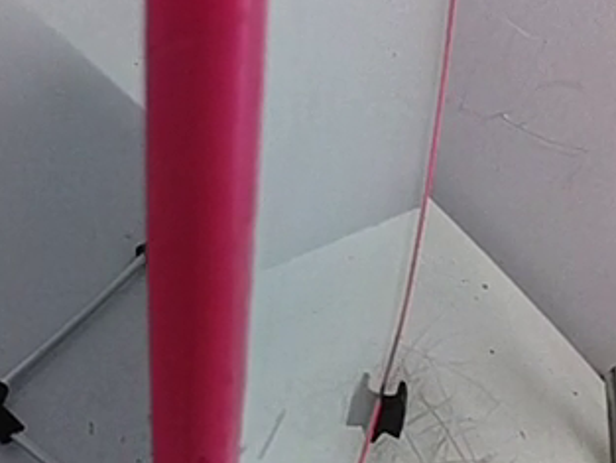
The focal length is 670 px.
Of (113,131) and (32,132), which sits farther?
(113,131)

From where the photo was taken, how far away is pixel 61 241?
1.041ft

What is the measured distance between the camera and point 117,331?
11.89 inches

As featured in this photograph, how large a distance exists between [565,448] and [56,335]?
43.2 centimetres

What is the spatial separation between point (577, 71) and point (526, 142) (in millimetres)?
91

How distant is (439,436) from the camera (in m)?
0.41

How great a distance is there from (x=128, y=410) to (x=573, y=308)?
22.53 inches

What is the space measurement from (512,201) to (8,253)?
54.1cm

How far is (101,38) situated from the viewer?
485 millimetres

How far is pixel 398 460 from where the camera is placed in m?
0.37

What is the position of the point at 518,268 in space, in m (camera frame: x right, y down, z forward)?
(0.232, 0.039, 0.715)

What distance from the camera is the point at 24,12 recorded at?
441 mm

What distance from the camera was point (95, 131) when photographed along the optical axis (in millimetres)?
398

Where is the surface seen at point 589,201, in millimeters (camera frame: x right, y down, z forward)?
(297, -33, 667)

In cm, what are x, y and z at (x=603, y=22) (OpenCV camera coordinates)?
(29.6, -20.6, 60.4)

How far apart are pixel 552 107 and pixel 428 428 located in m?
0.39

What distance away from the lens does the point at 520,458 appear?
46.2 cm

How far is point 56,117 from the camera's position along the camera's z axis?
1.253ft

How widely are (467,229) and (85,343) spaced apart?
51.7 centimetres
